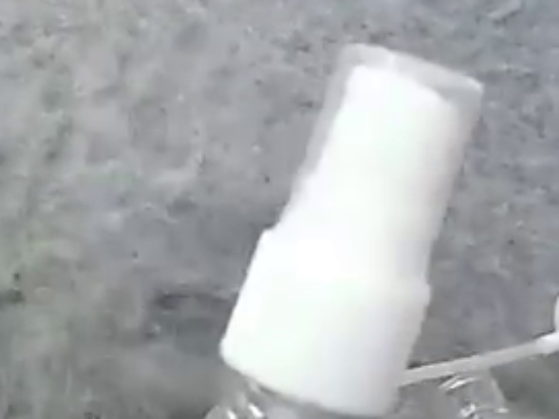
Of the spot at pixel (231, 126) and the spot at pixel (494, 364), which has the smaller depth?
The spot at pixel (494, 364)

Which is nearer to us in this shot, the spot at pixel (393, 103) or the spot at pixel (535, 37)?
The spot at pixel (393, 103)

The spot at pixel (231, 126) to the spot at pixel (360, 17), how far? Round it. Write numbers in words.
Seven centimetres

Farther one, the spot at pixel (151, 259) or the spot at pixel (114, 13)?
The spot at pixel (114, 13)

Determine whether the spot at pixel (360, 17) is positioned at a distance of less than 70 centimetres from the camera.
Yes

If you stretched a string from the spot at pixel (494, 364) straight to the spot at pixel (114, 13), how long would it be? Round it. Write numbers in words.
Sixteen centimetres

